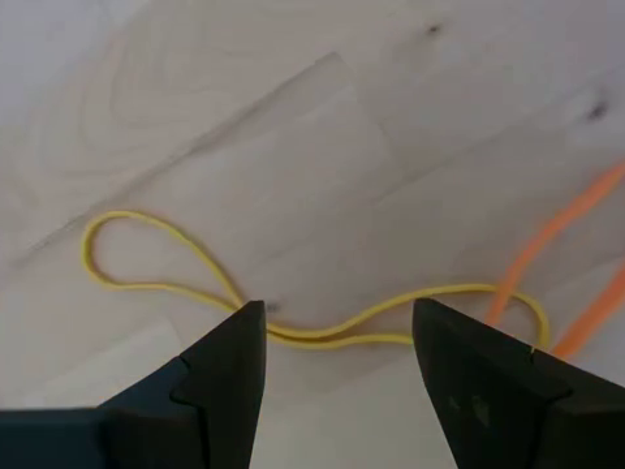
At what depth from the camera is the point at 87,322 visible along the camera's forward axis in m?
0.15

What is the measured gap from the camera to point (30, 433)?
1.34 inches

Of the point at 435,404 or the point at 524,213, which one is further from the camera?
the point at 524,213

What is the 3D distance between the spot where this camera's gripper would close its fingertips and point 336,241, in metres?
0.03

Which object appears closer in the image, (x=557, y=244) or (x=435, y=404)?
(x=435, y=404)

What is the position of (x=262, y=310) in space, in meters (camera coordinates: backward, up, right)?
(-0.101, -0.018, -0.012)

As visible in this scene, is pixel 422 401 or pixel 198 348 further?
pixel 422 401

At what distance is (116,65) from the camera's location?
0.14 m

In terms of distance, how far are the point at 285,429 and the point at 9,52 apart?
163mm

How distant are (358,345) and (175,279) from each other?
0.07 m

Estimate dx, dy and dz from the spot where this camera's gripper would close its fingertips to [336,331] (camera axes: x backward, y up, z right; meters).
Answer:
(-0.024, -0.011, 0.001)

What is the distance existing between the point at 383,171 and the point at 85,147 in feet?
0.34

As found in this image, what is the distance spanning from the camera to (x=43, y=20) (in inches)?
5.60

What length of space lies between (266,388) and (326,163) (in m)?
0.08

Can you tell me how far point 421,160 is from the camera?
0.415ft

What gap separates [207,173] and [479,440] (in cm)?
10.6

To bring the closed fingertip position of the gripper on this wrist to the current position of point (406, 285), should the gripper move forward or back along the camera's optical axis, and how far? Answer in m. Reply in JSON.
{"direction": "forward", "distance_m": 0.020}

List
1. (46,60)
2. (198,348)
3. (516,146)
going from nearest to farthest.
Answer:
(198,348)
(516,146)
(46,60)

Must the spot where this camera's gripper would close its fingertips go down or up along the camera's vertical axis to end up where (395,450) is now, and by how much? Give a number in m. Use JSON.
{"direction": "down", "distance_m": 0.049}

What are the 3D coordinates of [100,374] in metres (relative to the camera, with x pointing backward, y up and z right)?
(-0.149, -0.051, -0.077)

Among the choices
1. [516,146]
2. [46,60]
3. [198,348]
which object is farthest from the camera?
[46,60]

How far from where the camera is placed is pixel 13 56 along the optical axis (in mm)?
145

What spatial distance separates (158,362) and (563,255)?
13.4 centimetres

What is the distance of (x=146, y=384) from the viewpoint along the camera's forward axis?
63 millimetres

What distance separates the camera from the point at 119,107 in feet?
0.46

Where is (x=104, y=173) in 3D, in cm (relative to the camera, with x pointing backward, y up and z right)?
(-14.3, 2.1, -7.2)

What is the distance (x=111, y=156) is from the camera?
14.2 cm
